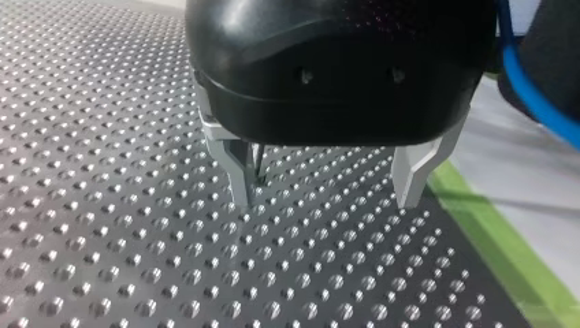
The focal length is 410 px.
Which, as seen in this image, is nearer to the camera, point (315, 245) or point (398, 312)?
point (398, 312)

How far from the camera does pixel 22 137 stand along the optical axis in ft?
0.94

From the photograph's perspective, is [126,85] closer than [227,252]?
No

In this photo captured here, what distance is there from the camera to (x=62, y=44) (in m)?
0.43

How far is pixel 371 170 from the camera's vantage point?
35.6 cm

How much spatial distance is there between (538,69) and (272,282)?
0.67 metres

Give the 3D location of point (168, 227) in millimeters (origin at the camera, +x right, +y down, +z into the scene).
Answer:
(-74, 30, 243)

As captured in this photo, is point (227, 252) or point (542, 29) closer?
point (227, 252)

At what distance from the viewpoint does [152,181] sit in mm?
277

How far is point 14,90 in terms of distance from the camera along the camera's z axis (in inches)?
13.17

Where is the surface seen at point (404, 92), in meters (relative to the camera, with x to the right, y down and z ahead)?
(0.022, -0.017, 0.082)

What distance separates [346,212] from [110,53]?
1.032ft

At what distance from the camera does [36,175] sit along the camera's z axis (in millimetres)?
256

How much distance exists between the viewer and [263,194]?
293mm

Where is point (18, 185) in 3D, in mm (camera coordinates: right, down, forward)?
(-162, 5, 245)

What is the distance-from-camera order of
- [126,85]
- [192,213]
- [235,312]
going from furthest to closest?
[126,85], [192,213], [235,312]

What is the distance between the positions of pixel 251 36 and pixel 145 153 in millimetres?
247

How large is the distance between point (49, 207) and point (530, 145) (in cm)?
54.7

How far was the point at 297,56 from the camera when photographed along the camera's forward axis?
7.6 centimetres

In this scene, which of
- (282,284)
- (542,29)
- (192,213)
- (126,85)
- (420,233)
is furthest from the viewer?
(542,29)

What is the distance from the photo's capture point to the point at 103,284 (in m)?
0.20

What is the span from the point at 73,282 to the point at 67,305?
1.4 centimetres

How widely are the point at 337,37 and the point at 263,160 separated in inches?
10.16
